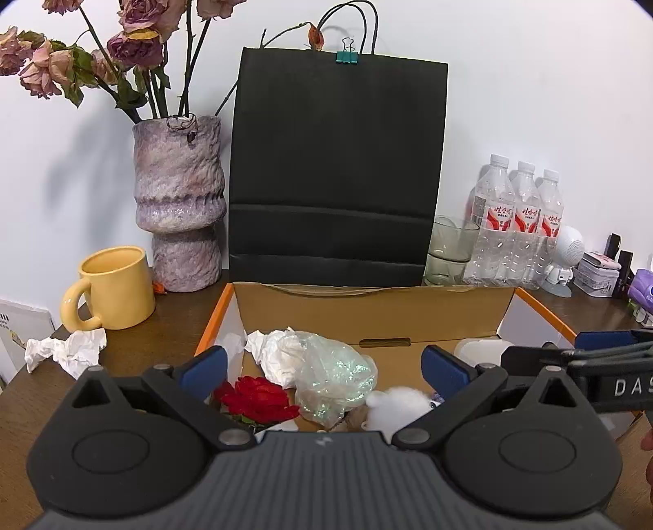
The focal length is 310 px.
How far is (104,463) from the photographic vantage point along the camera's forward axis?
40mm

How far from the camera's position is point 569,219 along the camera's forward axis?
480 millimetres

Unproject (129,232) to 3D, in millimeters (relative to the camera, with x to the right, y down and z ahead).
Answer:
(-357, -73, 471)

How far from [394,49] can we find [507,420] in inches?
19.41

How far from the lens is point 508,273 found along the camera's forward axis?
1.567 feet

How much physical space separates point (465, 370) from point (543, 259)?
0.523 m

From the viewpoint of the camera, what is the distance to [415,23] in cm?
34.4

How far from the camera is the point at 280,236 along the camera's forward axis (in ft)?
1.208

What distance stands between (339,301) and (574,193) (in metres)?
0.557

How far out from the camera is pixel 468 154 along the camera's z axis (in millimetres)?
437

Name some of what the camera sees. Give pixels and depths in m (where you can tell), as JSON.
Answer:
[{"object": "crumpled tissue", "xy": [67, 351], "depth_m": 0.228}, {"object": "yellow mug", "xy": [110, 294], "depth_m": 0.283}, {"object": "black paper bag", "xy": [339, 171], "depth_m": 0.342}, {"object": "cardboard box", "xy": [376, 310], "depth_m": 0.307}, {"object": "vase", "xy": [180, 204], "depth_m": 0.341}, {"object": "crumpled clear plastic bag", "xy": [335, 375]}]

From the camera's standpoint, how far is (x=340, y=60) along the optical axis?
297 mm

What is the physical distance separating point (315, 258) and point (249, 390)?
0.224 meters

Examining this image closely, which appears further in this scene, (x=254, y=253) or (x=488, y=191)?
(x=488, y=191)

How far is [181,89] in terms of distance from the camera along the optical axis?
380mm

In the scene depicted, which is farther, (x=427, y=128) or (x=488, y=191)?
(x=488, y=191)

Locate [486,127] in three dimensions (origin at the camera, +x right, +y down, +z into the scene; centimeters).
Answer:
(27.0, -24.4, 41.6)

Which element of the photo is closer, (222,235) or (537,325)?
(537,325)
